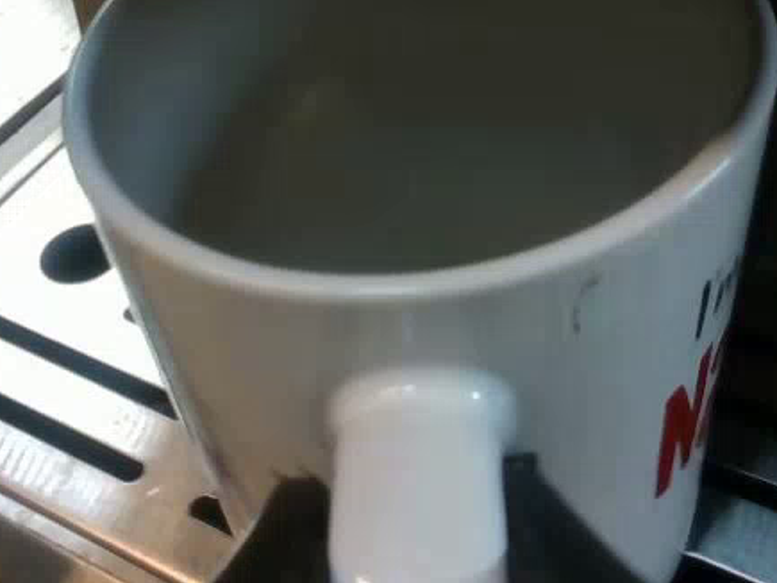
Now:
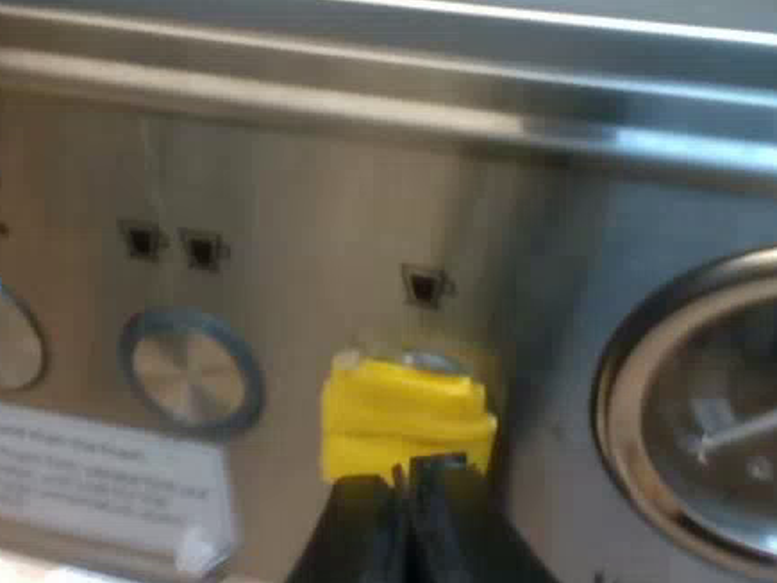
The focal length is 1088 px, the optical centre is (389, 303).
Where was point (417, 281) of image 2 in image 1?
out of view
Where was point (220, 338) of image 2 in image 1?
out of view
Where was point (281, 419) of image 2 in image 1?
out of view
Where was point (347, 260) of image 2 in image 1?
out of view
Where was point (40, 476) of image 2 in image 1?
out of view
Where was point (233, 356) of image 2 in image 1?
out of view
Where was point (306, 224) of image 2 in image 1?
out of view
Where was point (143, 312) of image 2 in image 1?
out of view
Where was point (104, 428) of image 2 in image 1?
out of view
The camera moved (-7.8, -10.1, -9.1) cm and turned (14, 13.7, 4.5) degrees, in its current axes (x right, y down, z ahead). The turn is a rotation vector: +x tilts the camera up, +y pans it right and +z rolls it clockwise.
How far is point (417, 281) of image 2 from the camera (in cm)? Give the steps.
Same point in image 1: out of view, so can't triangulate
Depth by eye ≈ 12.3 cm
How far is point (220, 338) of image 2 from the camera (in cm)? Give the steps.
Same point in image 1: out of view, so can't triangulate
Depth by eye ≈ 13.6 cm
